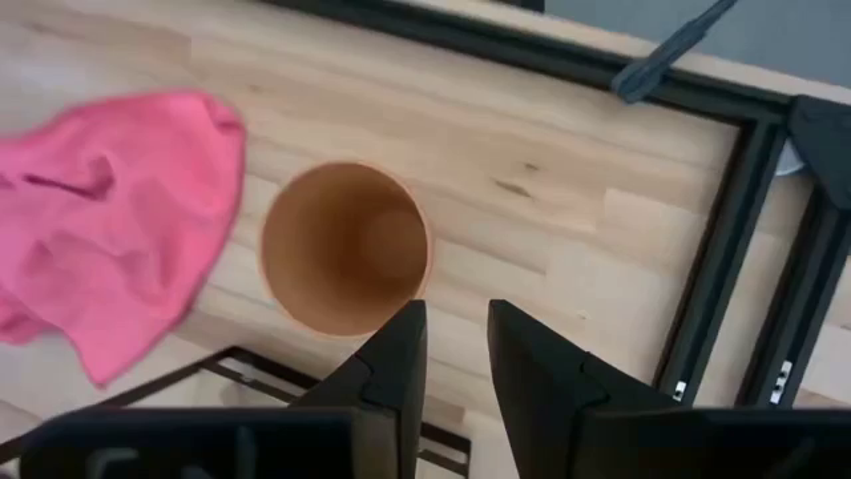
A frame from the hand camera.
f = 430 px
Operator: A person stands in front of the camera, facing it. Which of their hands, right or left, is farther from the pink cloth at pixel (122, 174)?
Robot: left
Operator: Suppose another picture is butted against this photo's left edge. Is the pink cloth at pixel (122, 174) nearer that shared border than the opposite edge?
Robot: yes
